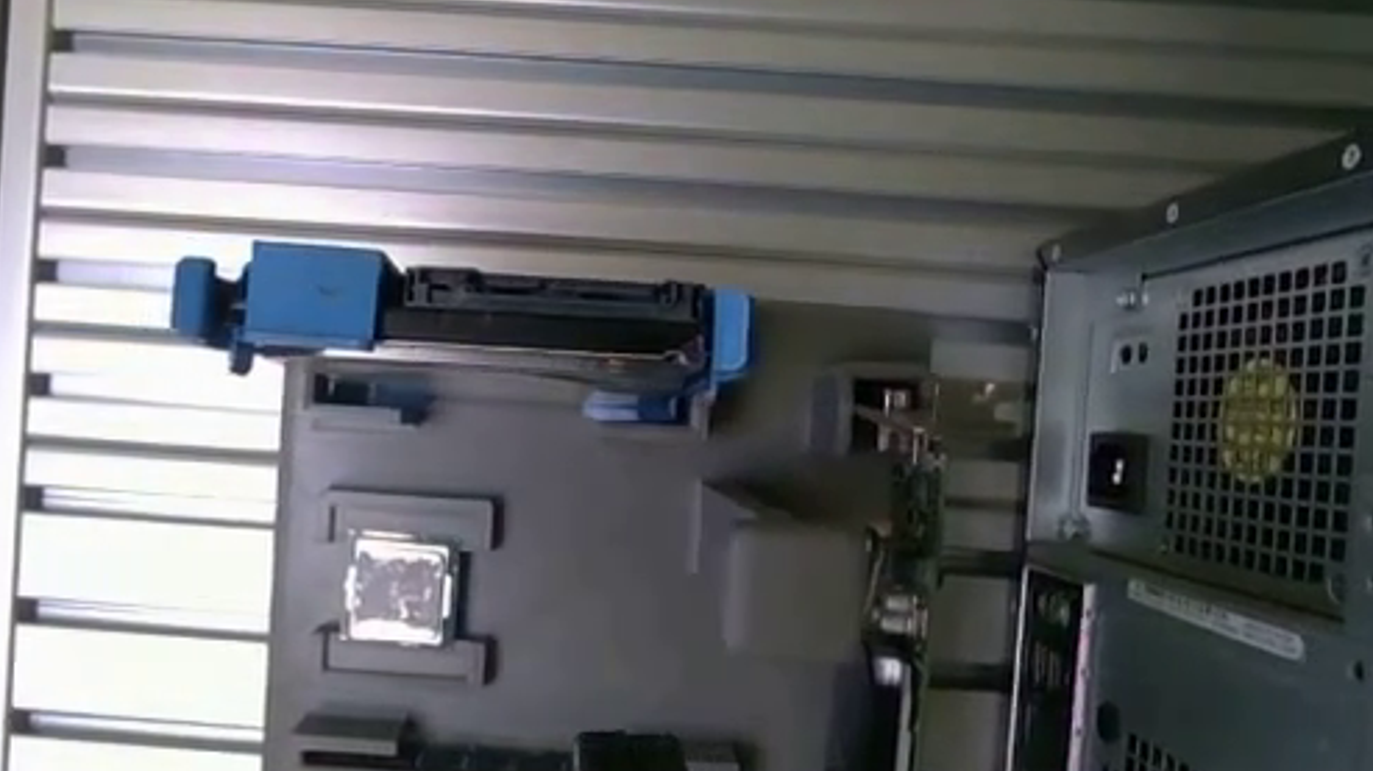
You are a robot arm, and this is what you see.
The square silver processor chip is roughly 35mm across.
